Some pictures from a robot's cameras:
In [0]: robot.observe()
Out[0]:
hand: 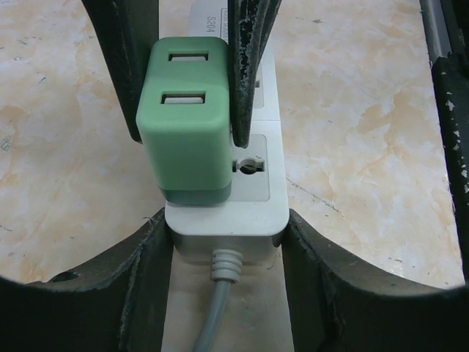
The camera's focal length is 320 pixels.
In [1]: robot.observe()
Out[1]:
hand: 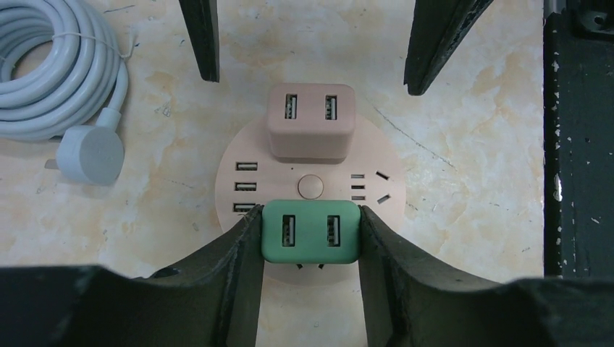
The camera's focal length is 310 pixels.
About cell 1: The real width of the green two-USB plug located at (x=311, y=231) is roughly 2.5cm.
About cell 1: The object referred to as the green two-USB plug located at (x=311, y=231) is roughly 3.9cm long.
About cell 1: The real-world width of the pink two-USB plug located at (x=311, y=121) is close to 3.8cm.
